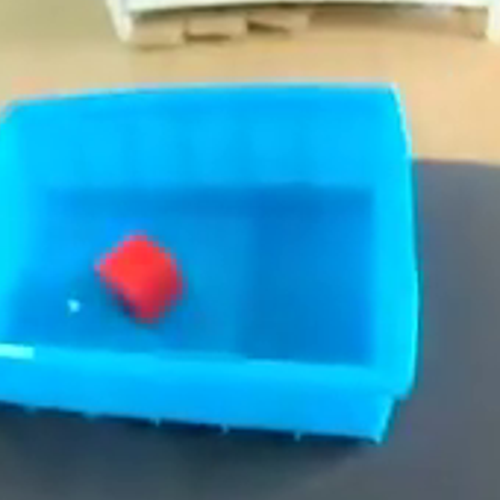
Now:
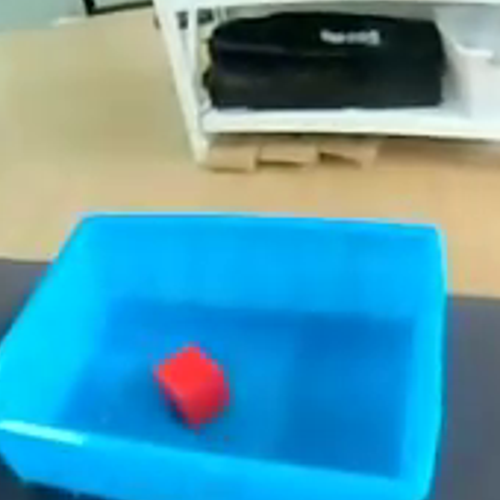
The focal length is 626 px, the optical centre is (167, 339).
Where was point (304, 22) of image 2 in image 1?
out of view
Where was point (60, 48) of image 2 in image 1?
out of view
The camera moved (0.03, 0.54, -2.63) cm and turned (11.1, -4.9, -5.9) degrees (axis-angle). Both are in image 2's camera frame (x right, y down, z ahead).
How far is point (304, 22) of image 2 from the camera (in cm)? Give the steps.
In image 1: out of view, so can't triangulate
Estimated depth ~ 171.0 cm
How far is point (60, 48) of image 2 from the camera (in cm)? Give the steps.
In image 1: out of view, so can't triangulate
Estimated depth ~ 295.2 cm
